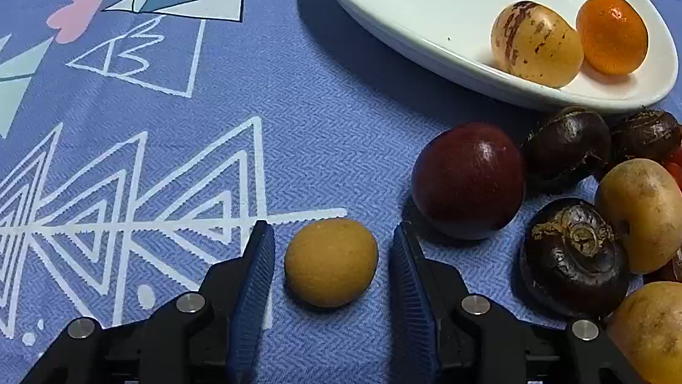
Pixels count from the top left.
(1) The yellow speckled fruit at [331, 258] — how wide is it in reality (cm)?
Solution: That'd be about 2.7 cm.
(2) What's farther from the viewpoint: the tangerine at [610, 28] or the yellow speckled fruit at [331, 258]?
Solution: Looks like the tangerine.
(3) Distance from the yellow speckled fruit at [331, 258] to the tangerine at [610, 28] (cm)?
Solution: Looks like 18.3 cm.
